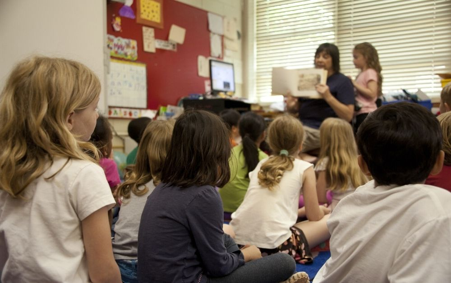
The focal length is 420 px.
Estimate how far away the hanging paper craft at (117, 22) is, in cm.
377.7
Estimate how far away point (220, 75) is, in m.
4.590
